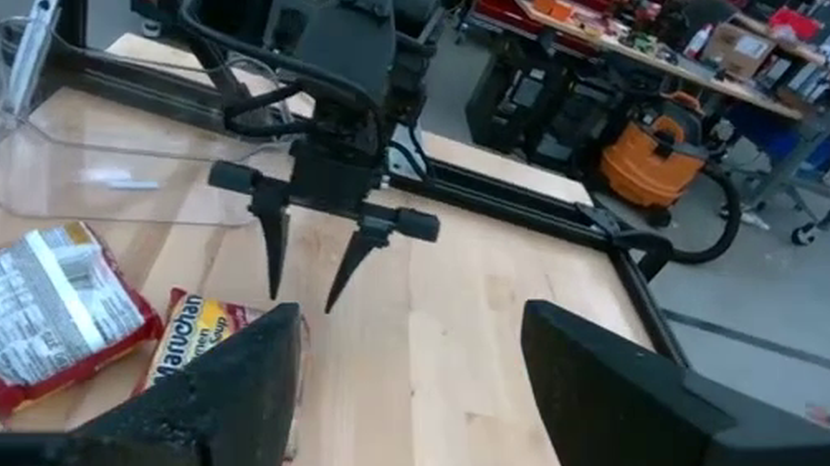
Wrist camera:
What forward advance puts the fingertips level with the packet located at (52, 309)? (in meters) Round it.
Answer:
0.21 meters
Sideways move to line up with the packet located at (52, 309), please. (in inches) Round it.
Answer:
left: 8 inches
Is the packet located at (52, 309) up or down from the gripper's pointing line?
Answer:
down
